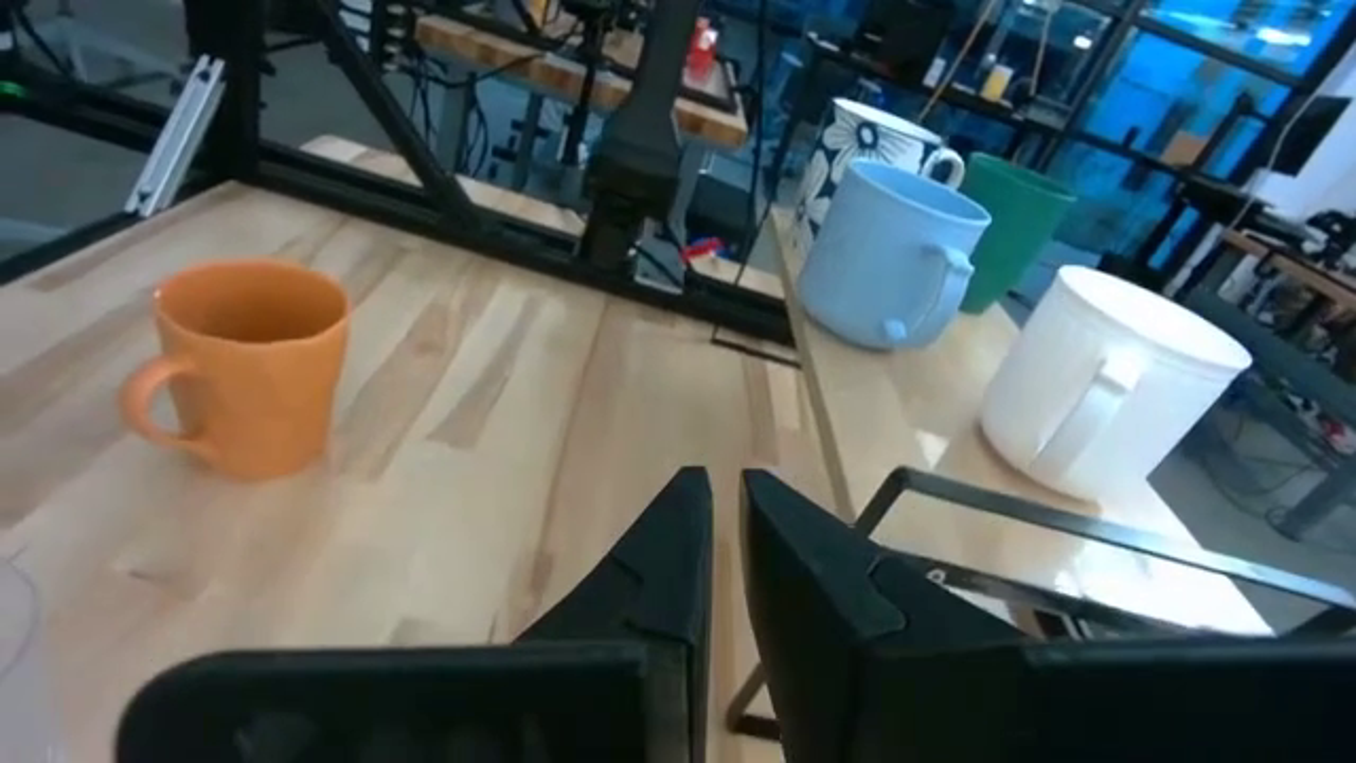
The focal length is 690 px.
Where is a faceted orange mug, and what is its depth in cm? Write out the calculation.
Position in the image: (251, 314)
Edge pixels: (208, 463), (277, 261)
Apparent size = sqrt((277 - 208)^2 + (463 - 261)^2) = 213 px
True size: about 11.4 cm
Depth = focal length * true size / apparent size = 690 * 11.4 / 213 = 36.9 cm
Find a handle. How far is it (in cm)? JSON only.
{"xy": [1117, 374], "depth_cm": 28.1}
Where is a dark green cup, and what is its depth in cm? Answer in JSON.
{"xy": [1028, 202], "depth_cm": 46.5}
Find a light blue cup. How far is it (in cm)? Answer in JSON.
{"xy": [886, 272], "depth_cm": 36.9}
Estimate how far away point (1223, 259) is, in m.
3.44
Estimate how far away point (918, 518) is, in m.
0.28
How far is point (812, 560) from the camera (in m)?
0.07
